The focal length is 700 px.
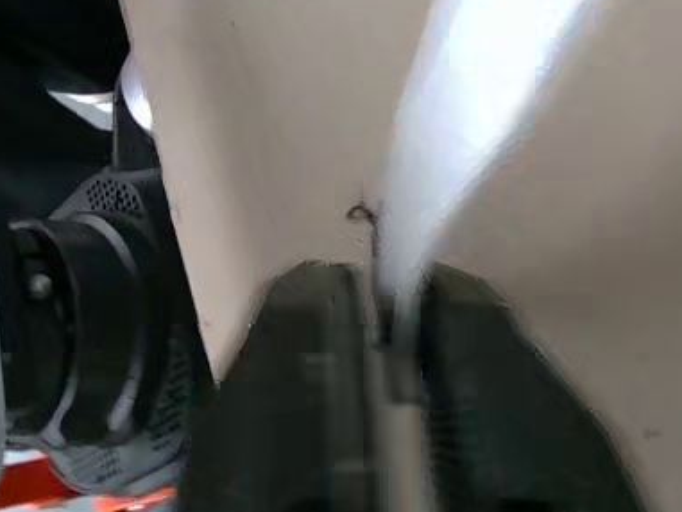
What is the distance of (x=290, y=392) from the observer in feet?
0.22

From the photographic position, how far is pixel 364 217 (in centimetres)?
10.2

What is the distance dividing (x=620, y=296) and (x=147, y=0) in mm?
114

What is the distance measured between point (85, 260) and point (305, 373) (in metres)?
0.17

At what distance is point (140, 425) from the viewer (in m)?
0.24

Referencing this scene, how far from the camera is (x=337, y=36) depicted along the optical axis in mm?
114

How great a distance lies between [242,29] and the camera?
13.0 cm

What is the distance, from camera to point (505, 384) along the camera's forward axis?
6.8 cm

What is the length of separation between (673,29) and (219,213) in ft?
0.26

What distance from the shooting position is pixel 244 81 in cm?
12.8

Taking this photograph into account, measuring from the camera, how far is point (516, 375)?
0.07m

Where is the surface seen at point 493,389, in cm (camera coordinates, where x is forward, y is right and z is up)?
(6.8, 1.4, -1.3)

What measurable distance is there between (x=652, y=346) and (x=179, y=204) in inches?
3.50

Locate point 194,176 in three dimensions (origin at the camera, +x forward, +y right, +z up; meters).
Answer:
(0.133, -0.028, 0.015)

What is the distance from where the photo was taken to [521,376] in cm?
6.9

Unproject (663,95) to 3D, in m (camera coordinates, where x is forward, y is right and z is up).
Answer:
(0.081, 0.037, 0.019)

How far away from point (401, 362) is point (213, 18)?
8.6cm
